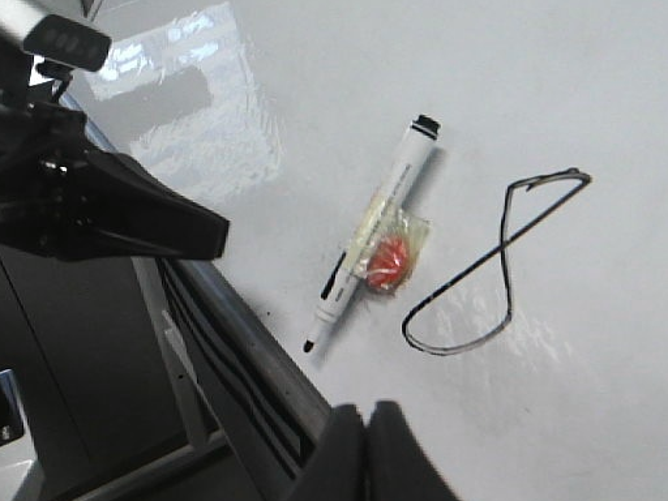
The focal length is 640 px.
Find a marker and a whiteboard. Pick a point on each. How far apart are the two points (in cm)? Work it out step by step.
Marker: at (416, 145), depth ≈ 31.1 cm
Whiteboard: at (604, 433), depth ≈ 24.0 cm
Difference across the image ≈ 13.9 cm
Depth difference = 31.1 − 24.0 = 7.1 cm
Total distance = √(difference across the image² + depth difference²) = √(13.9² + 7.1²) = 15.6 cm
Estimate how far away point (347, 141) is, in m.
0.390
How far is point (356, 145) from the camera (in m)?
0.382
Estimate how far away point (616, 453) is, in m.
0.236
